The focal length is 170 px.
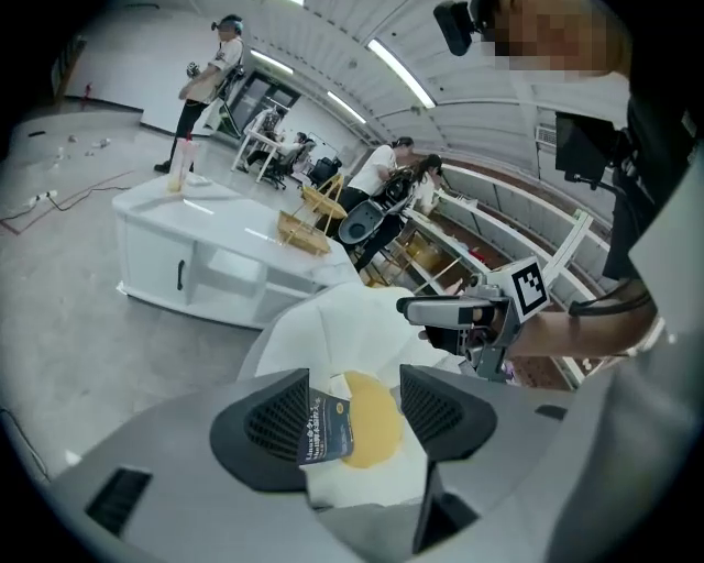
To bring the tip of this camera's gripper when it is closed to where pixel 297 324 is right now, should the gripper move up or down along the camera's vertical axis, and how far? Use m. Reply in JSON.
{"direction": "down", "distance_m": 0.058}

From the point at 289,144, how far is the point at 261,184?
0.916 m

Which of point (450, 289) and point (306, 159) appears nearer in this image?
point (450, 289)

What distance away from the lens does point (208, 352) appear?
0.492 m

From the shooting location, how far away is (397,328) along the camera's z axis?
2.120ft

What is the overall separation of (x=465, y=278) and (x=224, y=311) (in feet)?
7.464

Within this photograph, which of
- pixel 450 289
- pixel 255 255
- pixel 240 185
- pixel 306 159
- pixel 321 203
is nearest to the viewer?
pixel 255 255

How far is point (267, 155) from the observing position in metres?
2.578

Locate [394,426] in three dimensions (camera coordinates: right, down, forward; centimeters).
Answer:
(15.2, 54.9, 51.5)

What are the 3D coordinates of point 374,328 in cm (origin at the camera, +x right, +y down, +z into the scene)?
(7.4, 16.8, 61.1)

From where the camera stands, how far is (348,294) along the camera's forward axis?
0.554 meters

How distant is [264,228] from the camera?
1.969ft

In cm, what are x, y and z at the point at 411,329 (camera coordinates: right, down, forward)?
(24.1, 19.3, 66.7)

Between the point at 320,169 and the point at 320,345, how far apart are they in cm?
518.0

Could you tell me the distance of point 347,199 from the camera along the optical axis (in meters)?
1.567

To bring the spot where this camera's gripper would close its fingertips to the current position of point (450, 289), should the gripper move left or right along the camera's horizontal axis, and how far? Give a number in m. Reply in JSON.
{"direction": "right", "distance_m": 0.902}

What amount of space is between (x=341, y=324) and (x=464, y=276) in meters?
1.921

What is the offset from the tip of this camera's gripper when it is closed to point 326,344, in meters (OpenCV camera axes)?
(-0.097, 0.136, 0.384)

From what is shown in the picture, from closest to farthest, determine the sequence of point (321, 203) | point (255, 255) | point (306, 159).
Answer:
point (255, 255) < point (321, 203) < point (306, 159)

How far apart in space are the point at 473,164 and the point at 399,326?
10.467 ft

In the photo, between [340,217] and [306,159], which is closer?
[340,217]

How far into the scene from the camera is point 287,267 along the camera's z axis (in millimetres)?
519

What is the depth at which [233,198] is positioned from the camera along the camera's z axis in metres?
0.602

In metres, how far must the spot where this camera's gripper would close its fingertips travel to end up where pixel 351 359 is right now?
0.548

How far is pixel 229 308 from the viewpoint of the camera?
61.3cm

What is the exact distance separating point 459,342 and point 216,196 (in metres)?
0.907

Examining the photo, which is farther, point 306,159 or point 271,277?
point 306,159
